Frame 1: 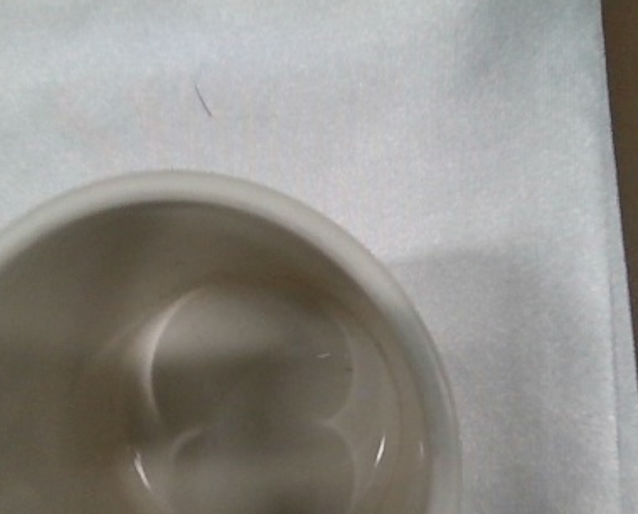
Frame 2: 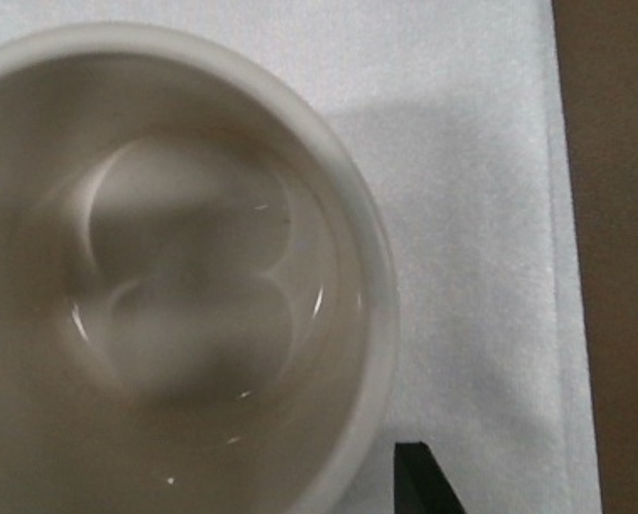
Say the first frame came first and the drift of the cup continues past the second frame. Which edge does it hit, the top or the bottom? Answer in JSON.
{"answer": "the top"}
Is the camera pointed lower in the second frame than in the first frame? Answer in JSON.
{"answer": "yes"}
